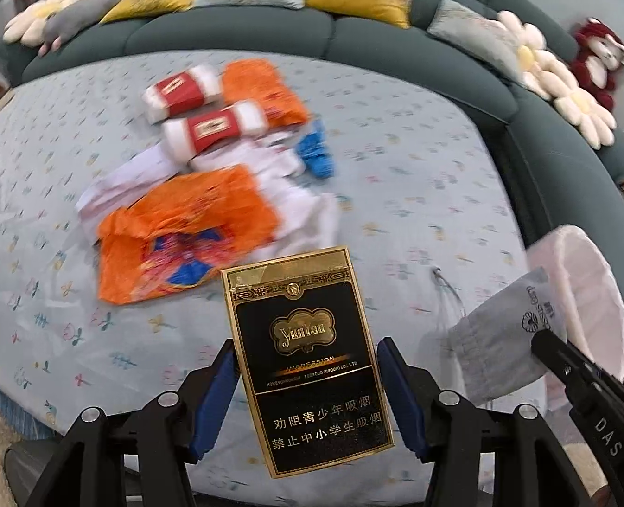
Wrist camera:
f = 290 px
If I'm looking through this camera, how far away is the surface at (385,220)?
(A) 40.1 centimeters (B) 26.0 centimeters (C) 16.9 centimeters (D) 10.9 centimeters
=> B
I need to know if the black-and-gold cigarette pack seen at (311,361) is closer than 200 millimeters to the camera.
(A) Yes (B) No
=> A
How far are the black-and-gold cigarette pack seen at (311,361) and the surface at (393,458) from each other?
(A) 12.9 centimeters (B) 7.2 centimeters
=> A
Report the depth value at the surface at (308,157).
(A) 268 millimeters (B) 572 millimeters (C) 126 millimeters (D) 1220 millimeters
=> A
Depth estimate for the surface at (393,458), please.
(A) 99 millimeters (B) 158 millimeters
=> B
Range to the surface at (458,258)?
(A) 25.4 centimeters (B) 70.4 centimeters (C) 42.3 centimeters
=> A
